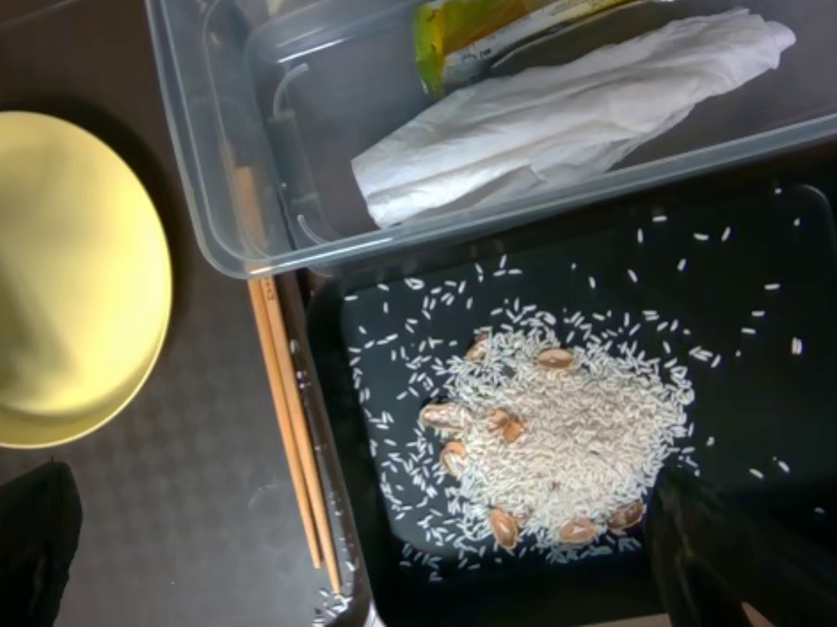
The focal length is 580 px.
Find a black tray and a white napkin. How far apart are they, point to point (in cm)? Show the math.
Black tray: pixel (777, 407), depth ~ 28.4 cm
White napkin: pixel (532, 130), depth ~ 26.6 cm
Offset across the image ~ 18.4 cm
Depth offset = 28.4 - 26.6 = 1.8 cm
Straight-line distance = sqrt(offset across the image**2 + depth offset**2) = sqrt(18.4**2 + 1.8**2) = 18.5 cm
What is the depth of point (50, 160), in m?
0.33
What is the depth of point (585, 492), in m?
0.30
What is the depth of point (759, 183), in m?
0.28
